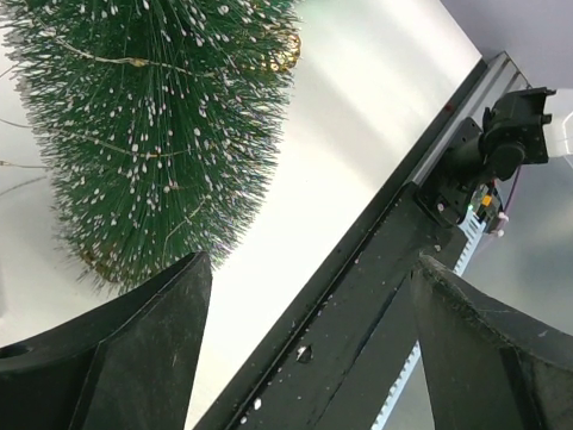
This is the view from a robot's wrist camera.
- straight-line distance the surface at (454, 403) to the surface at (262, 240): 0.369 metres.
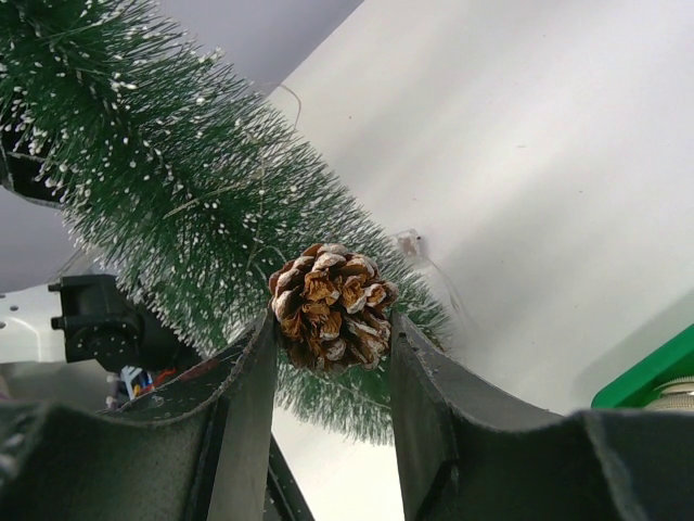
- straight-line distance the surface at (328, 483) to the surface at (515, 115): 0.408 metres.
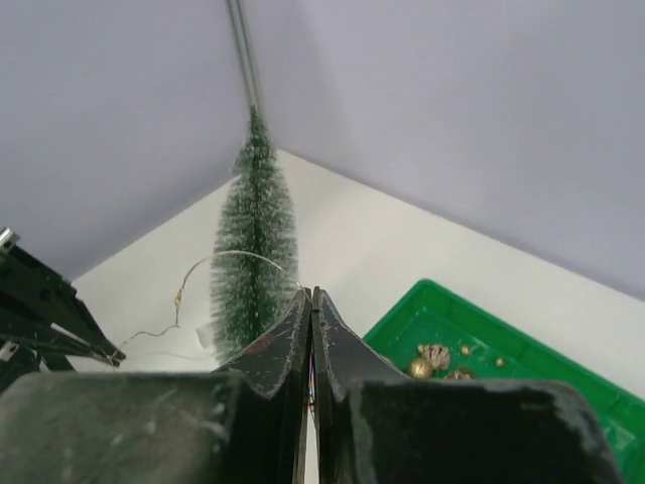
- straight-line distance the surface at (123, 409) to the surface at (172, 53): 0.977 metres.
